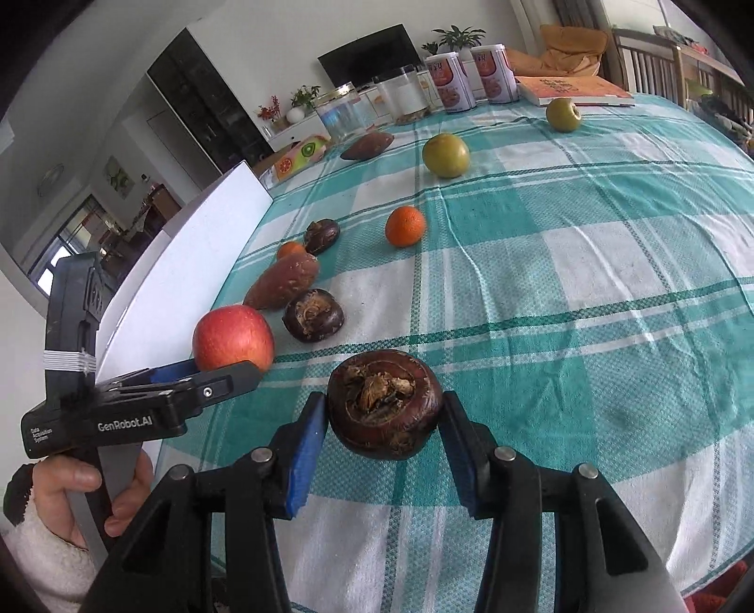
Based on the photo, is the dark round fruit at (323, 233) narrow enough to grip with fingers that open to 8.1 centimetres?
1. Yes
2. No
1. Yes

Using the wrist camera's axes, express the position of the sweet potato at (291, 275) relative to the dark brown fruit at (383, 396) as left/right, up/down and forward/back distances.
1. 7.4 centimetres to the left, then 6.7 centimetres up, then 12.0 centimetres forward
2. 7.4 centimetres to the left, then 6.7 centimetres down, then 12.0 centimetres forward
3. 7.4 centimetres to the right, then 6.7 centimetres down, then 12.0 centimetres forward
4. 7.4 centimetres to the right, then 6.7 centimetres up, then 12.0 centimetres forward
1. 7.4 centimetres to the left, then 6.7 centimetres up, then 12.0 centimetres forward

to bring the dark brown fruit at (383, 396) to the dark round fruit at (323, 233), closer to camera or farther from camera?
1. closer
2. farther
2. farther

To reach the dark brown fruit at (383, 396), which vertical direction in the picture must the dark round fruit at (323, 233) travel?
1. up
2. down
2. down

